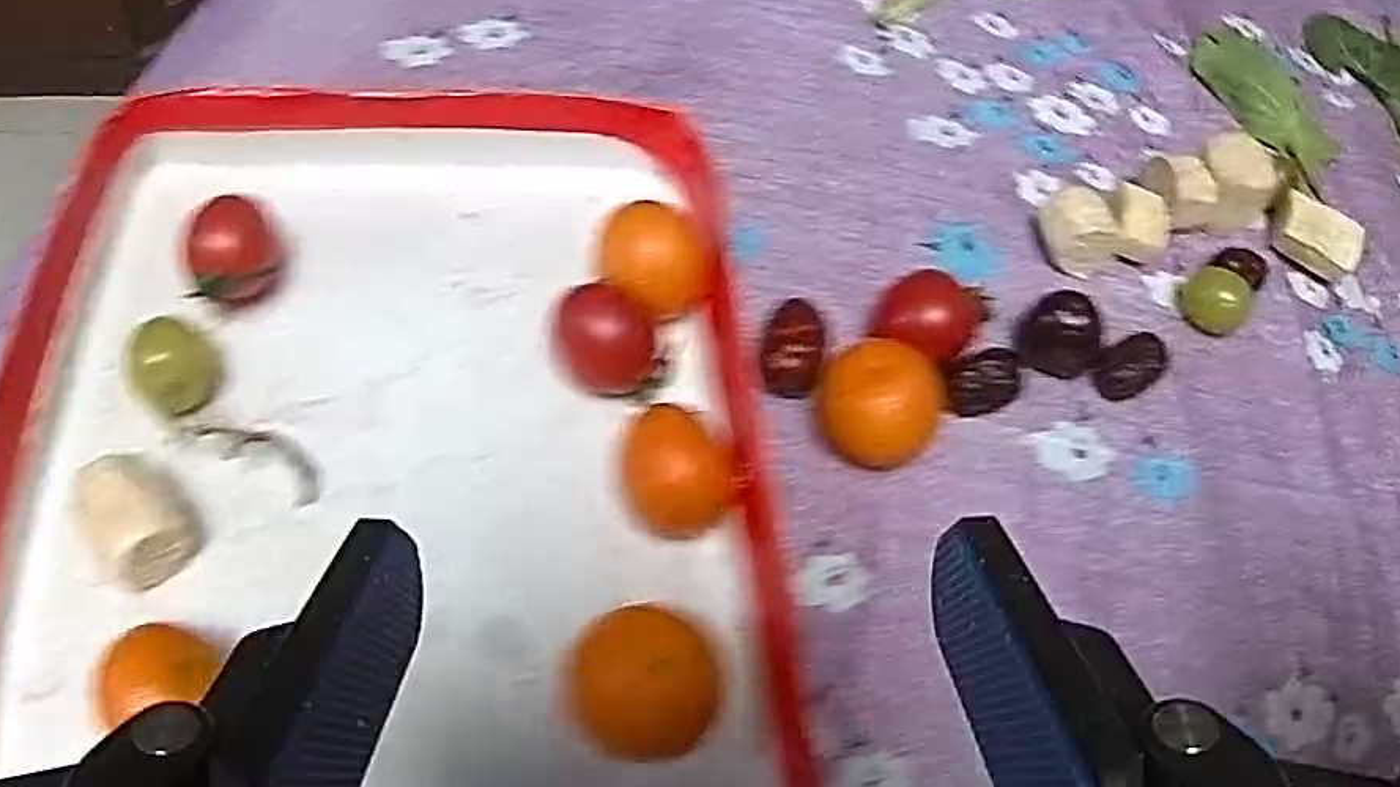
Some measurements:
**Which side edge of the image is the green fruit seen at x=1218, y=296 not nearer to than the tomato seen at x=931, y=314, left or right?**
left

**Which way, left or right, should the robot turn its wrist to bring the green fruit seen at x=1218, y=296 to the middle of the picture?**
right

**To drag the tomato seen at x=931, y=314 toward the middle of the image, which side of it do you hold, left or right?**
left

